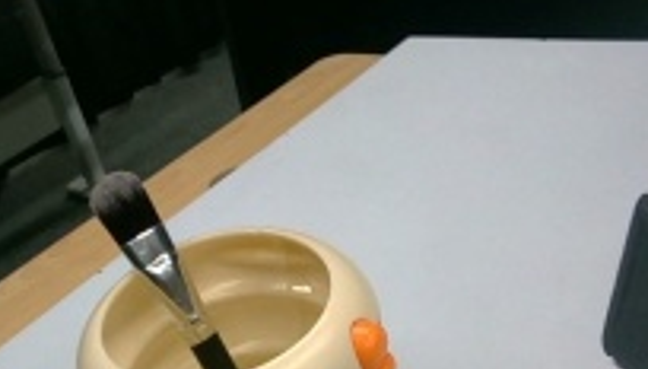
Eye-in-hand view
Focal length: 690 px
Which object has the greater depth, the small orange knob seen at (373, 348) or the spot at pixel (614, 116)? Tell me briefly.

The spot at pixel (614, 116).

What is the distance between the camera and the spot at pixel (173, 291)? Use cm. Tell me briefly.

Roughly 24.1 centimeters.

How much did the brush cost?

Can't tell from the photo.

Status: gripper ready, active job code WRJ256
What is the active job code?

WRJ256

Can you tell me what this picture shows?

A brush with dark bristles stands in a round cream-colored pot with an orange bump on its side, on a pale surface with a wooden edge.

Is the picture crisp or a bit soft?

A bit soft and grainy.

